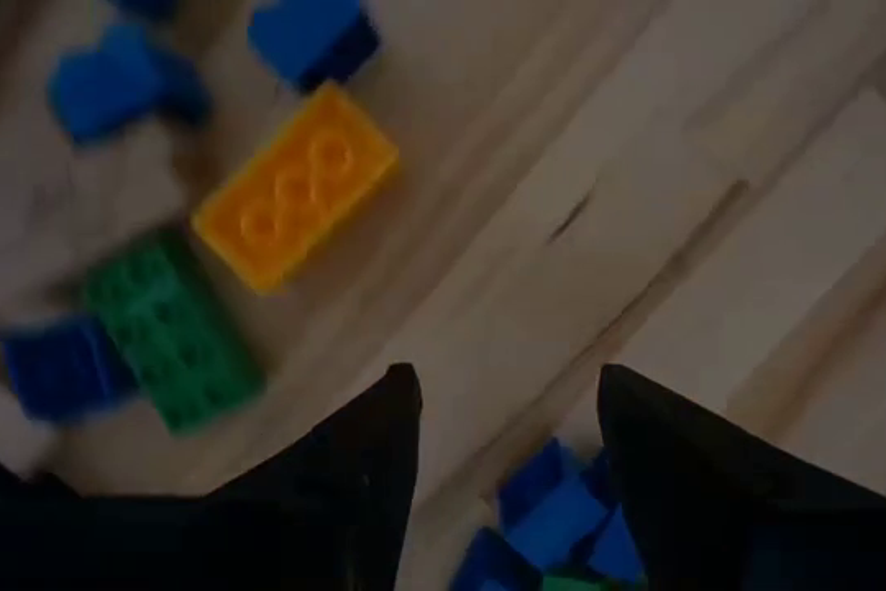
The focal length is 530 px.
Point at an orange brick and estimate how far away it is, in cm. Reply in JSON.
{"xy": [305, 181], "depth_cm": 16.8}
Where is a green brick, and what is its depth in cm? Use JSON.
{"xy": [148, 294], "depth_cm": 18.0}
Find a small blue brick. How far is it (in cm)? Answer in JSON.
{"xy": [312, 35], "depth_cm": 15.2}
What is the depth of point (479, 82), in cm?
18.5
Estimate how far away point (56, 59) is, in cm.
18.4
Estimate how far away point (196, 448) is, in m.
0.21
